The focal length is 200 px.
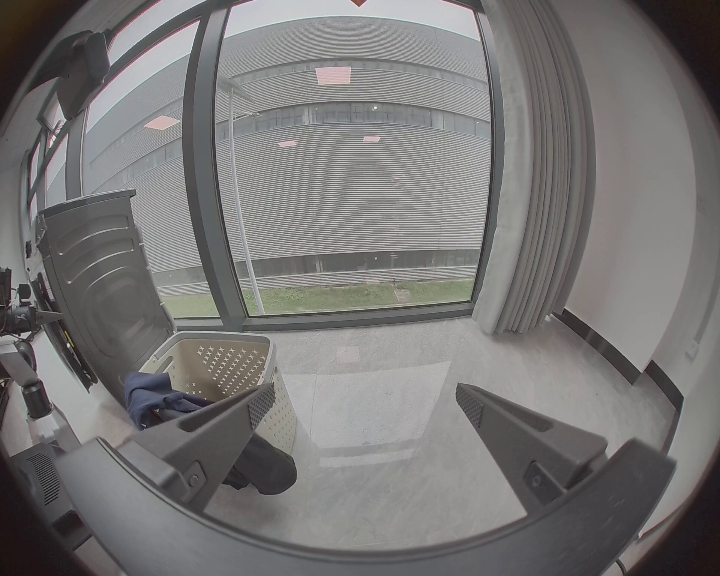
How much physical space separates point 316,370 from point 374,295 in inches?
20.42

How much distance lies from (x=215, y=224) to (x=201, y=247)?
13.8 centimetres

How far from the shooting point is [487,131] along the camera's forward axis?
761mm

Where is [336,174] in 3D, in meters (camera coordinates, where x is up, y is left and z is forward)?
(0.521, 0.110, 0.825)

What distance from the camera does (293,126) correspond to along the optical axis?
0.703 metres

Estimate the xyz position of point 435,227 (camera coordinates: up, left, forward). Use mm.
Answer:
(322, -397, 977)

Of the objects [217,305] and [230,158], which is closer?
[230,158]

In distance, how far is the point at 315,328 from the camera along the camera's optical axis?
41.78 inches

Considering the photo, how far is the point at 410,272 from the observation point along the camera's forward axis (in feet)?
3.531

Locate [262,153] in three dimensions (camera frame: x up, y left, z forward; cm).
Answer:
(62.1, 45.3, 74.0)

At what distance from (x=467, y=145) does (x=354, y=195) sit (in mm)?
663

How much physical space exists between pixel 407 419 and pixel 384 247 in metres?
0.780

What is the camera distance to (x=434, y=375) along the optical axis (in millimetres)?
748

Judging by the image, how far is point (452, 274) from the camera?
1110 millimetres

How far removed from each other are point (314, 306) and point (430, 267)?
0.700m

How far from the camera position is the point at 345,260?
1011mm

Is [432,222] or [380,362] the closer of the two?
[380,362]

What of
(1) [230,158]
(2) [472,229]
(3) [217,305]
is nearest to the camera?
(1) [230,158]

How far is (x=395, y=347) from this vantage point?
3.042ft

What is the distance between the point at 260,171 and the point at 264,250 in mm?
392

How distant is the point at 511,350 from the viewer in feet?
2.709

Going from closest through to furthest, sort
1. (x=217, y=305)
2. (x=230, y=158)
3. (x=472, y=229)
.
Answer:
(x=230, y=158), (x=217, y=305), (x=472, y=229)

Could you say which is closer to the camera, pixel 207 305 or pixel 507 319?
pixel 507 319
